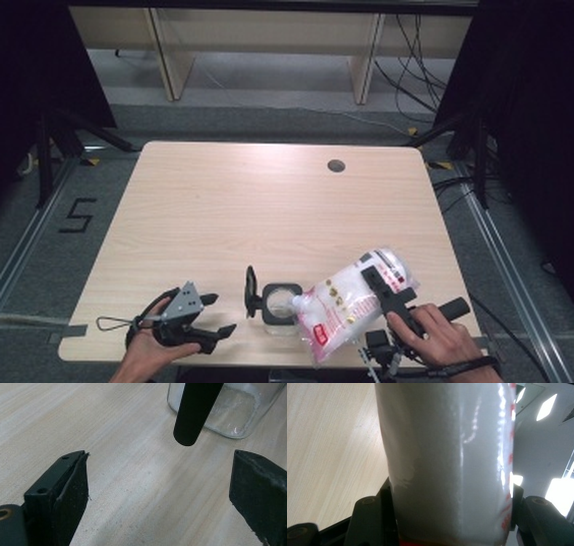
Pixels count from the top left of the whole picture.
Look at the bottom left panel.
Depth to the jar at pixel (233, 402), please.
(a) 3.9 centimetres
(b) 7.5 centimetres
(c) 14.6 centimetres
c
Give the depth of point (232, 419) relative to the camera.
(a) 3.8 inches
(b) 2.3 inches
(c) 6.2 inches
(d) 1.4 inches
c
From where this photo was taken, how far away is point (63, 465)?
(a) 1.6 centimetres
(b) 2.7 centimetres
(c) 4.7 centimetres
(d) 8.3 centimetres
d
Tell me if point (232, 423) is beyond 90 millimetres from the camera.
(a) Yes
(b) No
a
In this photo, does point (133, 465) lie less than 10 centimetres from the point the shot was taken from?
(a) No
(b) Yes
a
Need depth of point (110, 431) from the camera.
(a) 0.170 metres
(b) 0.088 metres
a
